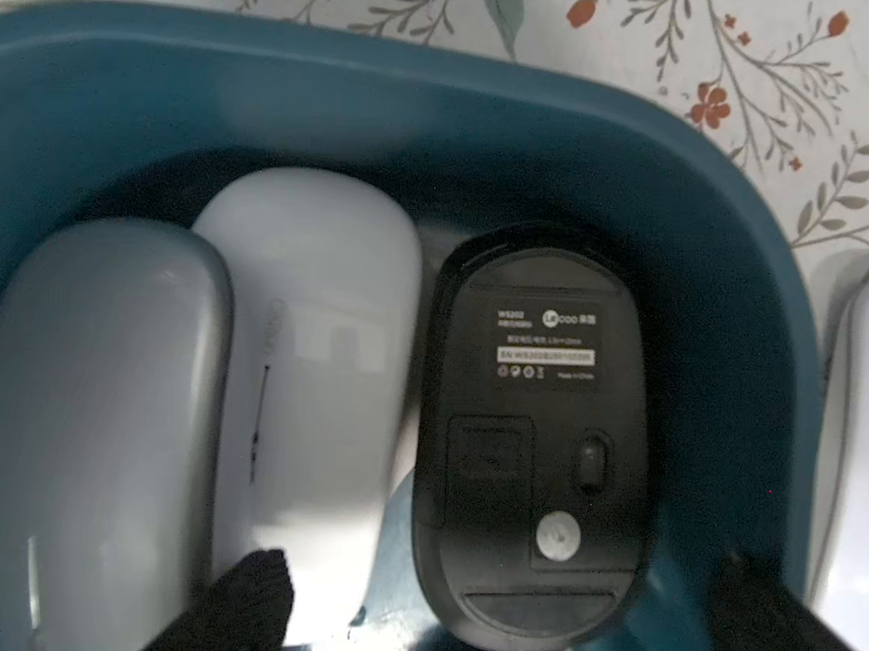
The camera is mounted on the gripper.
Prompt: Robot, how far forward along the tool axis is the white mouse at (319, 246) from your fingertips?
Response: 1.6 inches

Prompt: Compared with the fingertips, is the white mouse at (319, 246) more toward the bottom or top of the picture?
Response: top

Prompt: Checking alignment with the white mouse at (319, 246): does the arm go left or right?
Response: left

